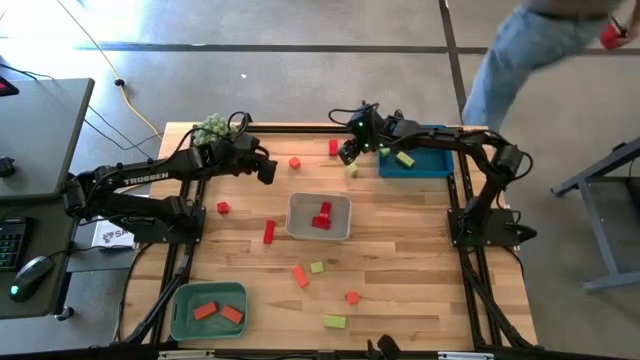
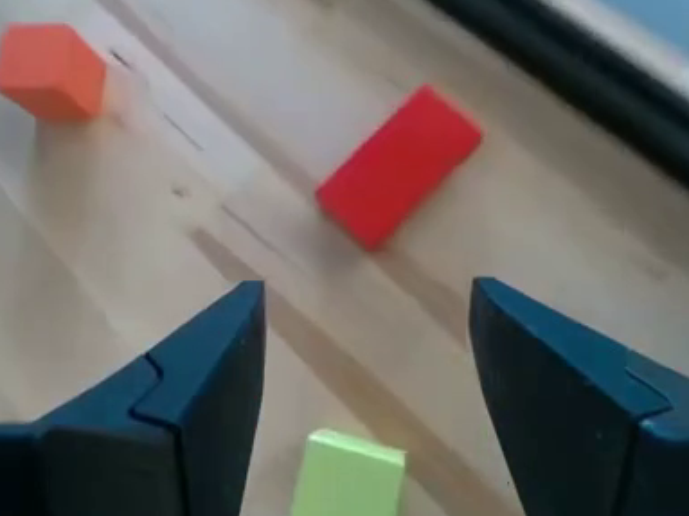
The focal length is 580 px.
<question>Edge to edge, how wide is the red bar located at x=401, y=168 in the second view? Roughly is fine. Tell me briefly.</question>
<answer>Approximately 3 cm.</answer>
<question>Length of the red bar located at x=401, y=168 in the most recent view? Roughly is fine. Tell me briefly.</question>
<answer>Around 6 cm long.</answer>
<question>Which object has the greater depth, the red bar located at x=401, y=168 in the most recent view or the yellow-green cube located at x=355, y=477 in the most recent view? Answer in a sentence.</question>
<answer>The red bar is the more distant one.</answer>
